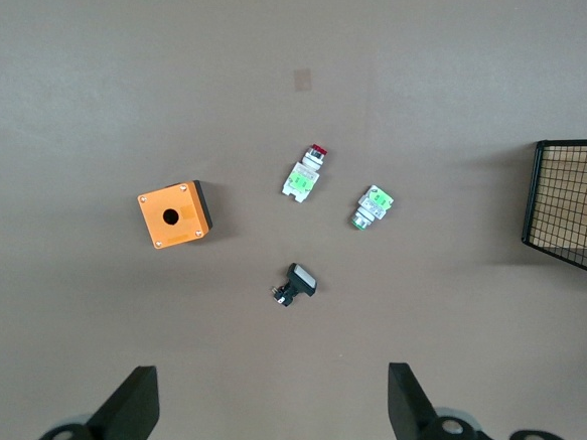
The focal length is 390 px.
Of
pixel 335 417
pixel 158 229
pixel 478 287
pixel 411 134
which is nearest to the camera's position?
pixel 158 229

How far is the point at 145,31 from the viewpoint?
542mm

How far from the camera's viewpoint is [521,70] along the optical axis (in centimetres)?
54.8

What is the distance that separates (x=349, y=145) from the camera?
0.570 meters

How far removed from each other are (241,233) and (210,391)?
27.9 centimetres

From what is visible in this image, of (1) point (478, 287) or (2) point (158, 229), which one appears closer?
(2) point (158, 229)

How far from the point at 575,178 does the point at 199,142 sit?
516 millimetres

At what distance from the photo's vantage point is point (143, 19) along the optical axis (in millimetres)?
540

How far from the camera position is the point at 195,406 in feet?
2.152

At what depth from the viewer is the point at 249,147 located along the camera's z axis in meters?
0.572

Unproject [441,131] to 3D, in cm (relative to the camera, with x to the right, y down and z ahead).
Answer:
(21.6, -12.9, 56.5)

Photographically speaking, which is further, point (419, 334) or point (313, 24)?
point (419, 334)

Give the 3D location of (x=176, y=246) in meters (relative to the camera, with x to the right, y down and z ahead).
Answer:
(-0.179, 0.040, 0.602)

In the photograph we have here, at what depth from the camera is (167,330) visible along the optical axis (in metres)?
0.629

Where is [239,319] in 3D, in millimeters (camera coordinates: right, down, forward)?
(-87, 160, 624)

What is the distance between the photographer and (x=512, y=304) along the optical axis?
0.616 meters

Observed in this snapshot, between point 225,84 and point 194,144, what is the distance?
0.096 metres

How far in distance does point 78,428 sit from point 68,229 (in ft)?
1.856

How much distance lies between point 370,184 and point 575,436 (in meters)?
0.579

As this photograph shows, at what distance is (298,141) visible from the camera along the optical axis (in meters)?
0.569

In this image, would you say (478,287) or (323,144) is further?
(478,287)

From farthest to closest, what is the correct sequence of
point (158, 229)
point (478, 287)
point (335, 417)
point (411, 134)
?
point (335, 417) > point (478, 287) > point (411, 134) > point (158, 229)

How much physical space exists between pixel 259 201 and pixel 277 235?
5.8 cm
